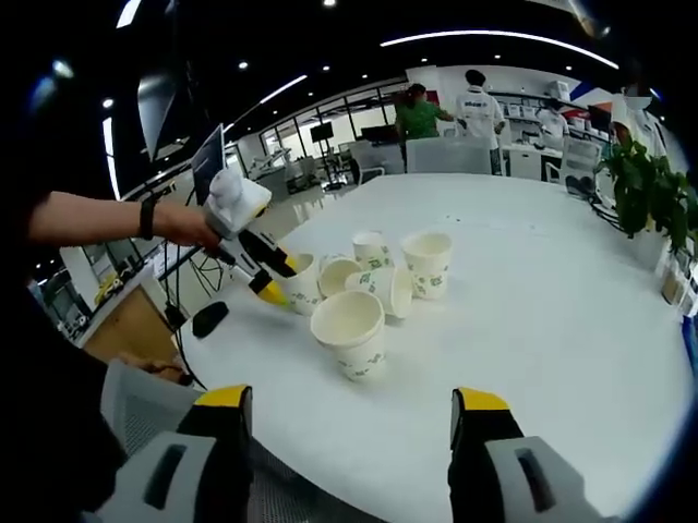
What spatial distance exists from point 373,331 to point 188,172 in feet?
21.406

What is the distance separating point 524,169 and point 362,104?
4317 mm

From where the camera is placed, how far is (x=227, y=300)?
49.5 cm

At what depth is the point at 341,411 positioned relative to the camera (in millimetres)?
231

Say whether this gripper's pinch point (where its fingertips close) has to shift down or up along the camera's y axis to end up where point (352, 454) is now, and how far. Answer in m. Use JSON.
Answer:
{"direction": "down", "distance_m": 0.124}

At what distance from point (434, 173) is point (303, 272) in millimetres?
990

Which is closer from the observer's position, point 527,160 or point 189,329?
point 189,329

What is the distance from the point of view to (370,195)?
2.934ft

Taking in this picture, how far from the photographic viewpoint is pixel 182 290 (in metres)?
1.964

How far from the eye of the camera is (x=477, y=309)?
29.8 centimetres

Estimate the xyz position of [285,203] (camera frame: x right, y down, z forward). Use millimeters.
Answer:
(-1407, -1641, 4566)

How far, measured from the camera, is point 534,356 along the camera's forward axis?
0.206 m

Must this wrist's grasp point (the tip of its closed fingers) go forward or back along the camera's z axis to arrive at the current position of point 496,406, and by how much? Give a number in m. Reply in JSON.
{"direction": "back", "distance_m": 0.049}

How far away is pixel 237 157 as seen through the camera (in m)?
5.097

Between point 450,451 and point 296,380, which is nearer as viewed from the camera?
point 450,451

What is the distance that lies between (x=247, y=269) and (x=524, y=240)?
0.544 meters

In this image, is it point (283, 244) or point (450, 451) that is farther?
point (283, 244)

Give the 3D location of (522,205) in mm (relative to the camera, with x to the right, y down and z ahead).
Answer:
(536, -233, 539)

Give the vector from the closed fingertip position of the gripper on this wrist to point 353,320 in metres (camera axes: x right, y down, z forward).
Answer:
(-0.008, -0.010, 0.122)

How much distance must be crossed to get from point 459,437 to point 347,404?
0.618ft

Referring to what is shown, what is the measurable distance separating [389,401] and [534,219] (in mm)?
594

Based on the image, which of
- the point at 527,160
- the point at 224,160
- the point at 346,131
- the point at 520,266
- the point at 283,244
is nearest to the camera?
the point at 520,266

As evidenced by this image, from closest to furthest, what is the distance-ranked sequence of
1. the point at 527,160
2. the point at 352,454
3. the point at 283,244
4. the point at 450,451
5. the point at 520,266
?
the point at 450,451 → the point at 352,454 → the point at 520,266 → the point at 283,244 → the point at 527,160

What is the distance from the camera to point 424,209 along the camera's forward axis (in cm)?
64.1

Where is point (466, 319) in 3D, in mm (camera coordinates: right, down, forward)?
(162, 56, 291)

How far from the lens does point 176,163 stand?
401.6 cm

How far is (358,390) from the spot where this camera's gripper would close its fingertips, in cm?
14.4
